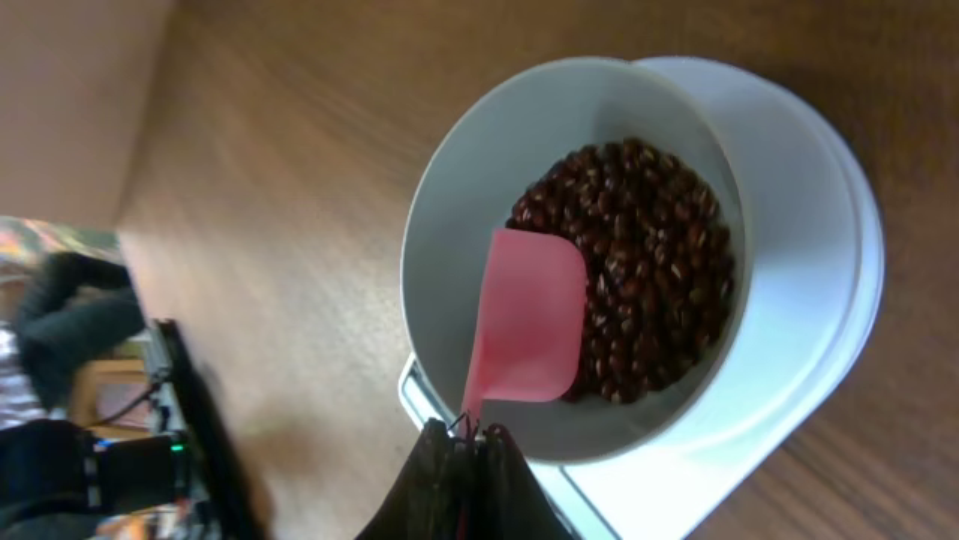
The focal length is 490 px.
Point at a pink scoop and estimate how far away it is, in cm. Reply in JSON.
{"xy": [525, 365], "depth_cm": 11.3}
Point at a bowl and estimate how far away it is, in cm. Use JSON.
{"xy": [577, 102], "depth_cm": 16.0}
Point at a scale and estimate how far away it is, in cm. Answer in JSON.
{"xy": [811, 321], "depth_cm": 13.9}
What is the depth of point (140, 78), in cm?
73.6
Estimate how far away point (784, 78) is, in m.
0.18
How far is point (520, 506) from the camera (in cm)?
6.2
